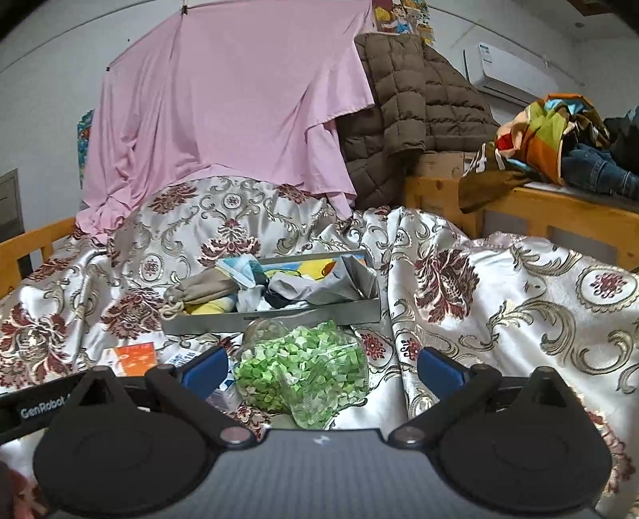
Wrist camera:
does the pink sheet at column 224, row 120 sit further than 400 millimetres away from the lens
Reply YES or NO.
YES
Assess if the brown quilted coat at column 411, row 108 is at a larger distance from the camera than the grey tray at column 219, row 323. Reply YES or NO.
YES
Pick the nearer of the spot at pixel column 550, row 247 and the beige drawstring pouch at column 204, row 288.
spot at pixel column 550, row 247
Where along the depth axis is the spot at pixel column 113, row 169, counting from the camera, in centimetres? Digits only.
93.9
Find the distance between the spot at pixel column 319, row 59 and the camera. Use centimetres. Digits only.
100.6
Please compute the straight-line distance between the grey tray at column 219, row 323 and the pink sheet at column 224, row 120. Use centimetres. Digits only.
93.7
